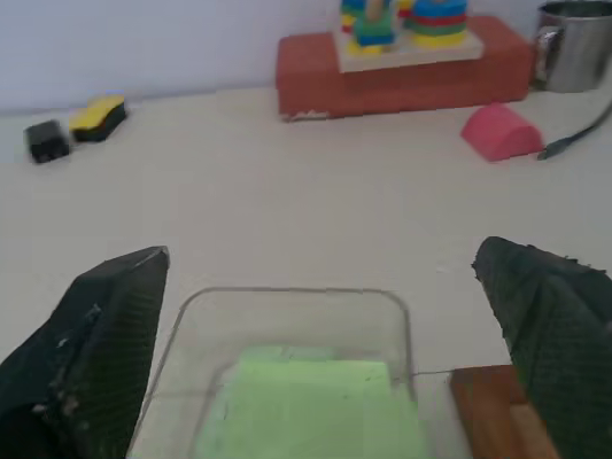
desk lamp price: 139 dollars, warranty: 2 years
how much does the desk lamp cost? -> 139 dollars
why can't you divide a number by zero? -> because no number times zero can give you back a nonzero number, and for zero itself any number would work, so there's no single answer.
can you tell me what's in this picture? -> two dark gripper fingers reach over a pale table with a clear container holding something green, and there's a red block with a colourful toy on it and a metal mug at the back.
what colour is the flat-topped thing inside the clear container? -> light green
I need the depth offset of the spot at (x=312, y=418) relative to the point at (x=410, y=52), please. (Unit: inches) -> about -8.5 inches
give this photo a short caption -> gripper over a clear container
